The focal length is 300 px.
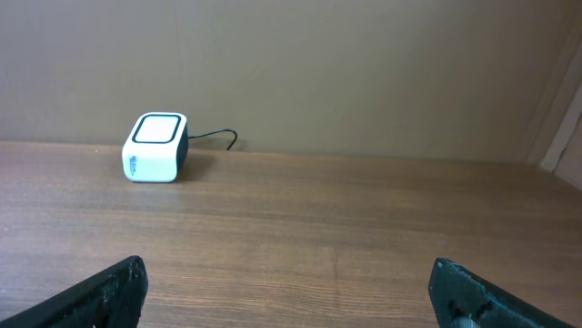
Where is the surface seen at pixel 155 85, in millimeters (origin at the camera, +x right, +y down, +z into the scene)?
(-268, -156, 592)

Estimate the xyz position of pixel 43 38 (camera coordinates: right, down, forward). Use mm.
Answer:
(-468, -237, 558)

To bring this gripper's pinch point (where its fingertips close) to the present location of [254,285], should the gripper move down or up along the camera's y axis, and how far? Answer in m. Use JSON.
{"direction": "down", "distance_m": 0.097}

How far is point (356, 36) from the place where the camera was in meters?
0.54

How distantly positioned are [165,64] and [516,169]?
2.449 ft

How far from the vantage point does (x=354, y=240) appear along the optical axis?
38.9cm

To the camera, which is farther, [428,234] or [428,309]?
[428,234]

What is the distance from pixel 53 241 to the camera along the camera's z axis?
1.186ft

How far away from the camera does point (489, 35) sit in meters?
0.53

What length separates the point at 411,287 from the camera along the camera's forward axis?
1.058 feet

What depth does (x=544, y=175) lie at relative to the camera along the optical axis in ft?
1.95

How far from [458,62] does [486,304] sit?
0.60 meters

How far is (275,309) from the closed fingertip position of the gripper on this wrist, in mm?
224

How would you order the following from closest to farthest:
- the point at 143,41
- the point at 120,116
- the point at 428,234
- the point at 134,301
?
the point at 134,301
the point at 428,234
the point at 143,41
the point at 120,116

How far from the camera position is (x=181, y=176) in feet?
1.72

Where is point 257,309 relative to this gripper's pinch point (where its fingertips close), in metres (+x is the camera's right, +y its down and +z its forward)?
(-0.030, 0.109, 0.195)

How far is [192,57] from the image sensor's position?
567 mm

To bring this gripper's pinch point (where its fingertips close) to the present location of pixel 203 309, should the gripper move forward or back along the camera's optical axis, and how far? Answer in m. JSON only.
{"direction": "forward", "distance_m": 0.192}

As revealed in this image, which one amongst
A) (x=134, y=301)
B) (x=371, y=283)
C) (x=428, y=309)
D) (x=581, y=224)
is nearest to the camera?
(x=134, y=301)

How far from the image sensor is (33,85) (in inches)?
23.48

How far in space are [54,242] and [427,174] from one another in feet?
1.99

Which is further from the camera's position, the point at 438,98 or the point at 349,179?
the point at 438,98

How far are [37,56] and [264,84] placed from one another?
1.464 feet

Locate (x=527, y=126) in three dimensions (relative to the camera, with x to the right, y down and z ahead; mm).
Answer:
(496, -76, 604)

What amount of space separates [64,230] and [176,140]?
202 mm

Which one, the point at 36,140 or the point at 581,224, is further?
the point at 36,140

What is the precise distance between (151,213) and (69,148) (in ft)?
1.12
